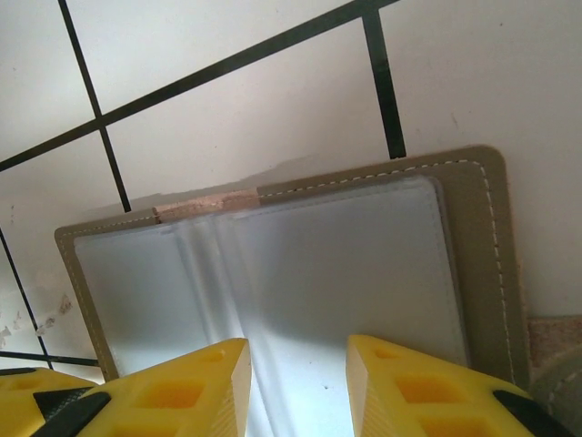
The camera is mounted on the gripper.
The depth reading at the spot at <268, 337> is 10.4 cm.
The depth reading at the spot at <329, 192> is 9.3 cm.
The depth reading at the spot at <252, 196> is 10.5 cm.
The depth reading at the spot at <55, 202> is 15.3 cm.
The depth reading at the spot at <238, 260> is 10.1 cm.
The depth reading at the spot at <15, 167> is 16.0 cm.
